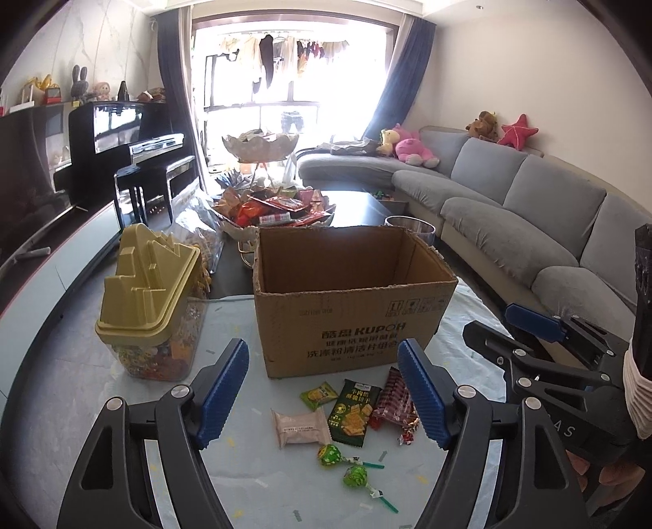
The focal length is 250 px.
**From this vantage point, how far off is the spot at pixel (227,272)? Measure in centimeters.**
Roughly 52.5 centimeters from the viewpoint.

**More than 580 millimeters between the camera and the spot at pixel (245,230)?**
No

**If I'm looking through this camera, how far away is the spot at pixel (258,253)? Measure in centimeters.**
Maybe 30.4 centimeters.

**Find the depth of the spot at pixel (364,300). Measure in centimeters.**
About 25.2 centimeters.

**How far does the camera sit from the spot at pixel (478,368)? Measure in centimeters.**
Roughly 33.3 centimeters from the viewpoint.

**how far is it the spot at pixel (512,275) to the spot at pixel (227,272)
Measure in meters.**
Looks like 1.022 meters.

